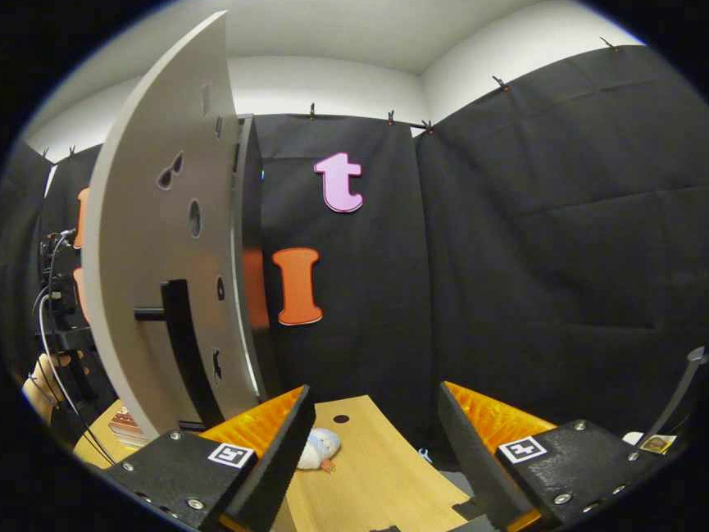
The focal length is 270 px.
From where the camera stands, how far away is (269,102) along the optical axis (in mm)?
1335

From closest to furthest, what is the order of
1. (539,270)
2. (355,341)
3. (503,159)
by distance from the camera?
(539,270) → (503,159) → (355,341)

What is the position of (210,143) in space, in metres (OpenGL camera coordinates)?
(-0.211, 0.199, -0.297)

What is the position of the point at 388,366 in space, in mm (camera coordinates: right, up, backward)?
(145, -495, -1060)

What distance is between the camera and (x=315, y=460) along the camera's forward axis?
0.489 m

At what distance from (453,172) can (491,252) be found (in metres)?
0.434

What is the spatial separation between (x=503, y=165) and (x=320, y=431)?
1117 mm

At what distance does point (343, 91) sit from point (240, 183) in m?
1.634

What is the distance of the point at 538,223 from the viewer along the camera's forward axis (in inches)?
24.69

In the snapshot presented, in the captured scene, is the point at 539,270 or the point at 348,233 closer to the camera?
the point at 539,270

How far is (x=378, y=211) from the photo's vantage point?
3.574 ft

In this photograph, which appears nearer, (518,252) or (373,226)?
(518,252)

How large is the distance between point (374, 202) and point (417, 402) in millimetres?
1075

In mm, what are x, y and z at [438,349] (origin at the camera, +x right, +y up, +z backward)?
(369, -420, -1061)

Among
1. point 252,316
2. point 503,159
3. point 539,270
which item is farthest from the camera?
point 503,159

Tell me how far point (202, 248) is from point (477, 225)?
87.9 centimetres

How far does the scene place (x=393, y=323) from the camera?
1075mm

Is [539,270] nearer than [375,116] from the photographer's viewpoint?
Yes

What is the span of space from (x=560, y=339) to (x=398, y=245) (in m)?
0.756

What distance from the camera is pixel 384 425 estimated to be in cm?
71.7

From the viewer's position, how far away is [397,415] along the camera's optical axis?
1054 millimetres

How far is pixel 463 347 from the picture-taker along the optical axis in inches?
36.26

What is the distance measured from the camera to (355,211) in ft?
3.488
